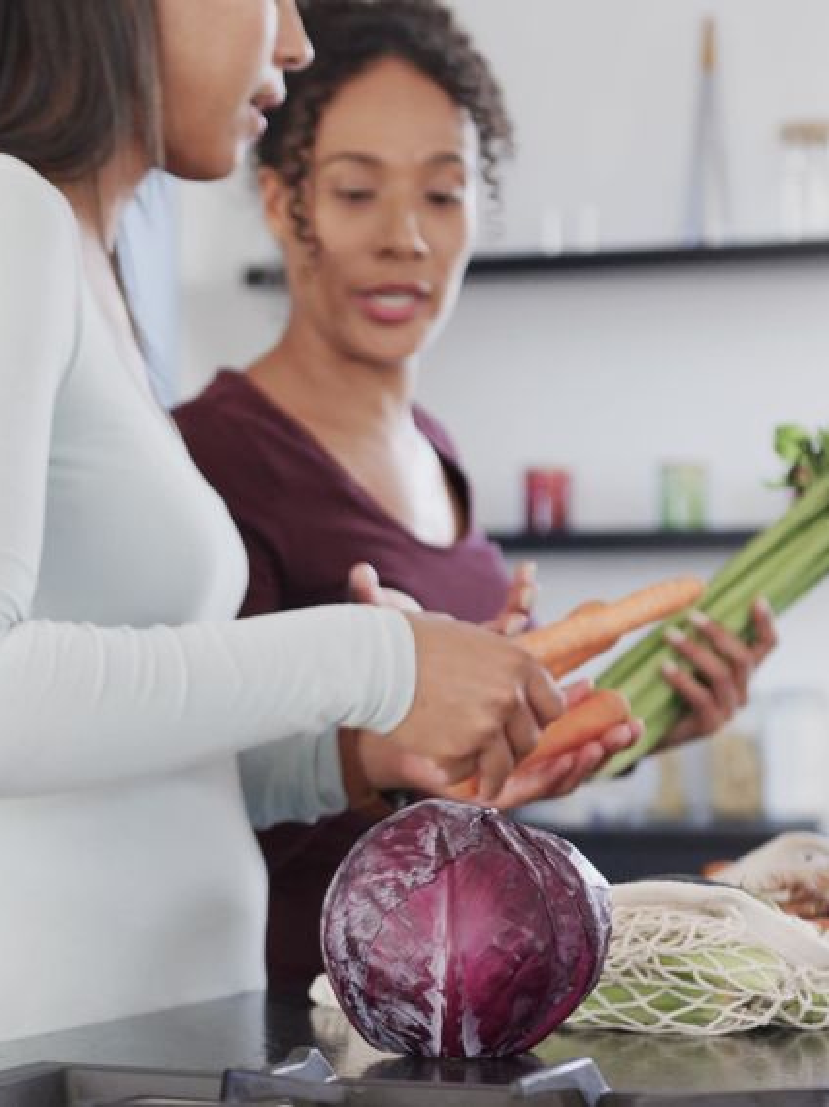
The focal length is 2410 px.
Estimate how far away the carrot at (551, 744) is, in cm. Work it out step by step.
Endpoints: (453, 797), (623, 696)
Real span ≈ 14.4 cm
Span in the image = √((623 − 453)² + (797 − 696)²) = 198 px
Depth = focal length × real span ÷ span in the image = 2410 × 14.4 ÷ 198 = 175.3 cm
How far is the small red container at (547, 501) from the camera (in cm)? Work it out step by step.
Endpoints: (547, 466), (547, 535)
Real span ≈ 13.0 cm
Span in the image = 535 − 466 = 69 px
Depth = focal length × real span ÷ span in the image = 2410 × 13.0 ÷ 69 = 454.1 cm
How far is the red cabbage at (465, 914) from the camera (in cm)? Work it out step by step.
Endpoints: (320, 928), (610, 928)
Real span ≈ 12.7 cm
Span in the image = 610 − 320 = 290 px
Depth = focal length × real span ÷ span in the image = 2410 × 12.7 ÷ 290 = 105.5 cm
